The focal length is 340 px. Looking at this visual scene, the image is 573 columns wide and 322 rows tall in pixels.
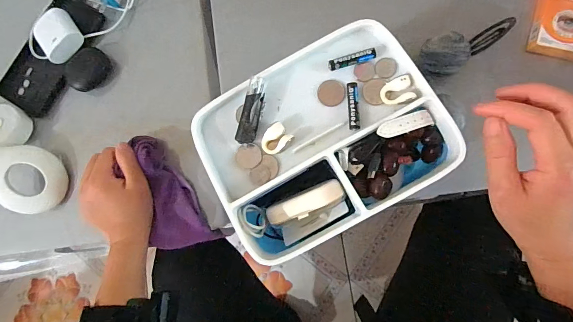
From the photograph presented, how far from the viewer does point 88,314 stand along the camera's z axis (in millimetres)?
339

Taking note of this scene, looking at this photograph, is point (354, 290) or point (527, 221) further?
point (354, 290)

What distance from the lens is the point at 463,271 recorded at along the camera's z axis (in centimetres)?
54.8

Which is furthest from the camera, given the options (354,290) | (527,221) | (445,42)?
(354,290)

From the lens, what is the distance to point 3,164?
1.324 ft

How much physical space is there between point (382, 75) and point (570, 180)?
158 mm

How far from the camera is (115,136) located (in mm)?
427

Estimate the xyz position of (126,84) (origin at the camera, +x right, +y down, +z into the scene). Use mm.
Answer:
(-213, -103, 437)

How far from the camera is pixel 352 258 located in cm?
82.0

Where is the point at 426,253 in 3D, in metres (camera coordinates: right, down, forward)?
(0.233, 0.154, 0.576)

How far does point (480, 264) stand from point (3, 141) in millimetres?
690

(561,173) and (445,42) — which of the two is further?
(445,42)

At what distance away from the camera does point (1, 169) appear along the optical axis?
40.0 centimetres

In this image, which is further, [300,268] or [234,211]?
[300,268]

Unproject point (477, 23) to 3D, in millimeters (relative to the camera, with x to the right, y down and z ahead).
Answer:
(226, -164, 395)

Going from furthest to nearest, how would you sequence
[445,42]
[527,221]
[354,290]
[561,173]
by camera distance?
[354,290]
[445,42]
[527,221]
[561,173]

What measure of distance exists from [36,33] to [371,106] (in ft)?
1.43

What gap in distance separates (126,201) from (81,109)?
0.520 feet

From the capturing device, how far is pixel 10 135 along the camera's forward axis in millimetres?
418

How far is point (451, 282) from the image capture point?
55.2 centimetres

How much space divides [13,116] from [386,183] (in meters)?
0.46

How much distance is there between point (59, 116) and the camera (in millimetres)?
441

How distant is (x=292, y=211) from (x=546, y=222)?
7.75 inches
